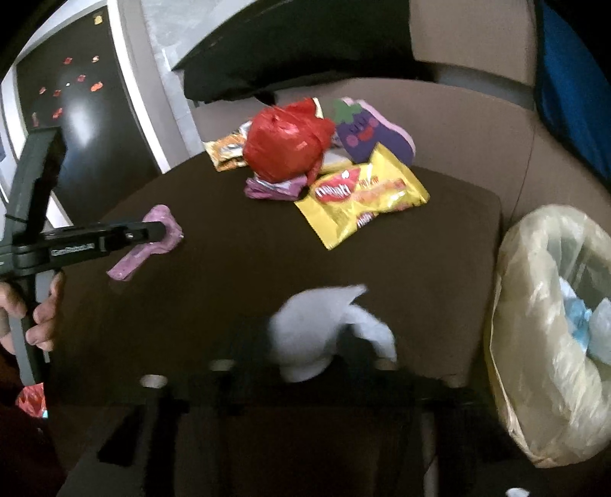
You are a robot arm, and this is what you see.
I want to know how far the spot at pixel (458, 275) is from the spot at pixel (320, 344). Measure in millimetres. 117 mm
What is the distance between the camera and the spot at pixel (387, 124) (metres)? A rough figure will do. 0.22 m
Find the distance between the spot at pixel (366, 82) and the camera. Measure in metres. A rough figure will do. 0.25 m
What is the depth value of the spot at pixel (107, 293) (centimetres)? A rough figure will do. 20 cm
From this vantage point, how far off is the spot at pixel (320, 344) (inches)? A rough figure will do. 4 in
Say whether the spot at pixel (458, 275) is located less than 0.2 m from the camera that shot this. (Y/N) Y
